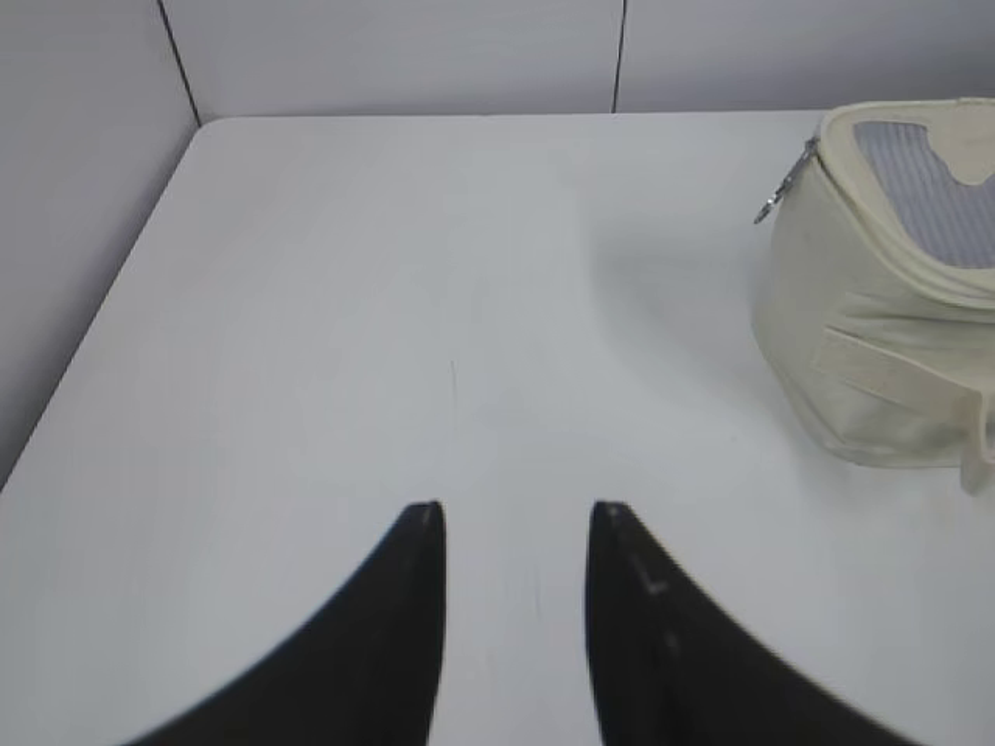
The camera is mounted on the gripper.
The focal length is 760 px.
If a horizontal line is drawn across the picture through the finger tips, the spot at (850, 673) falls below it.
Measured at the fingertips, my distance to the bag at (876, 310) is 12 inches.
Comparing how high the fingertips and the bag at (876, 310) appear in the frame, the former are lower.
